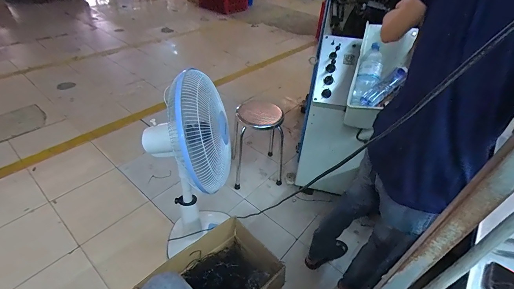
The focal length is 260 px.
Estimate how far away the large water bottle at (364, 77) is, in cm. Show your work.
Edge pixels: (376, 41), (360, 105)
Actual size ≈ 26.7 cm
Size in the image = √((376 - 360)² + (105 - 41)²) = 66 px
Distance from the camera = focal length × actual size / size in the image = 260 × 26.7 / 66 = 105.2 cm
